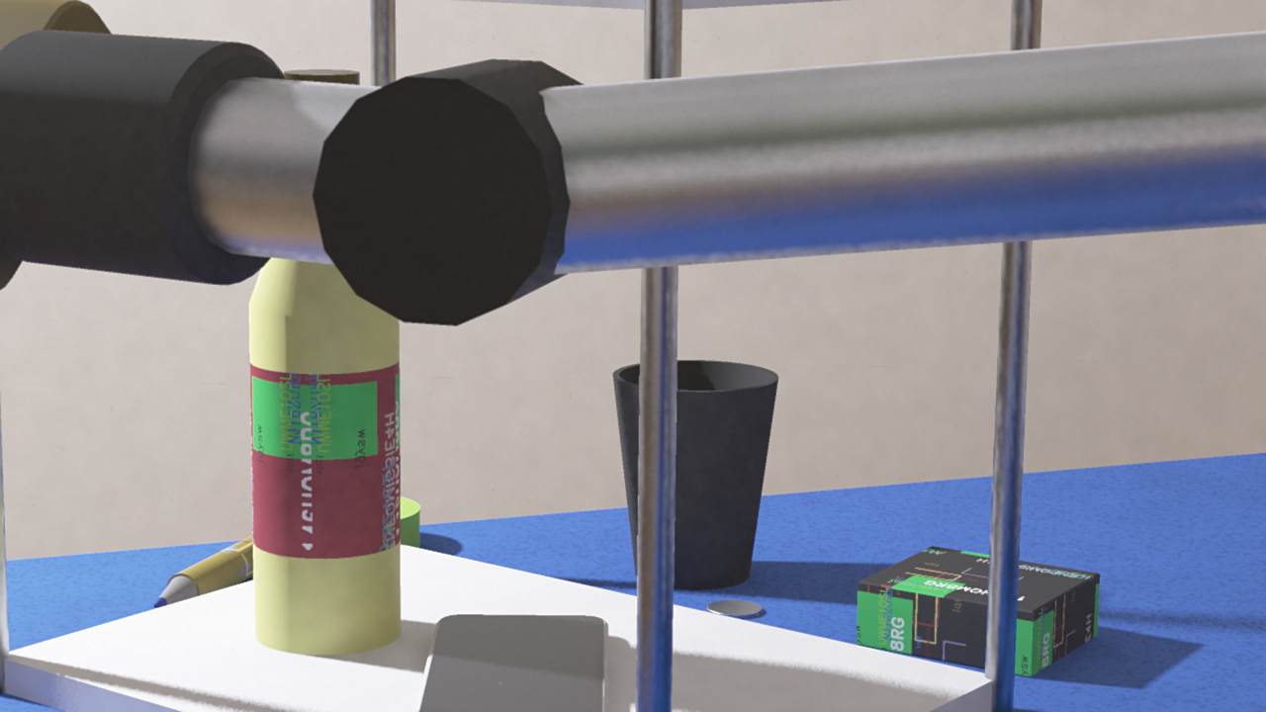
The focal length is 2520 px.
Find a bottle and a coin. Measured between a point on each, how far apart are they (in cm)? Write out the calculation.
Bottle: pixel (323, 457), depth ≈ 99.5 cm
Coin: pixel (735, 608), depth ≈ 112.5 cm
Gap in the image plane ≈ 18.3 cm
Depth gap = 112.5 - 99.5 = 13.0 cm
Total distance = sqrt(gap in the image plane^2 + depth gap^2) = sqrt(18.3^2 + 13.0^2) = 22.4 cm
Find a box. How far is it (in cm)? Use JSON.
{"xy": [952, 609], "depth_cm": 105.2}
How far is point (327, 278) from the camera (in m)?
0.988
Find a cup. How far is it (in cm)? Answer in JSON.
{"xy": [707, 465], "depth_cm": 114.3}
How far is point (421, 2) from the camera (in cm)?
351.0
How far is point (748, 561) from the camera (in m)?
1.174
